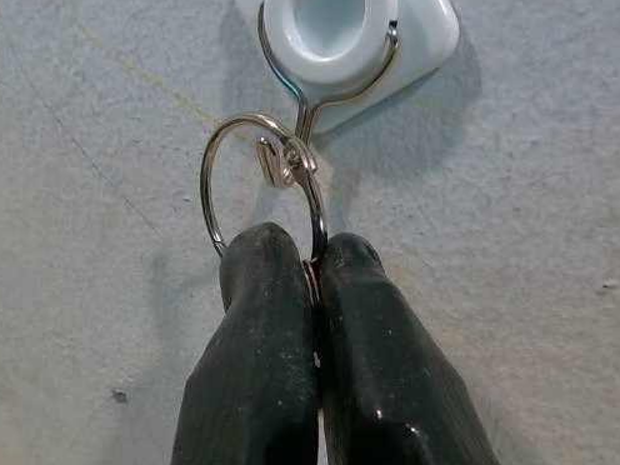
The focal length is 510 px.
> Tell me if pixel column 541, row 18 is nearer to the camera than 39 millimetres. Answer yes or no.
no
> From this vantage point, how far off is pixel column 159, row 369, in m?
~0.168 metres
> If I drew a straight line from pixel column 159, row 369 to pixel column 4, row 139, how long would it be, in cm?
~9.4 centimetres
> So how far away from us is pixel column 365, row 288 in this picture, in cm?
~9.7 centimetres
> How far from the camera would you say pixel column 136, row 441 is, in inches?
~7.4 inches
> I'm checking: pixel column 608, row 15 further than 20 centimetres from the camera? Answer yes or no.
no
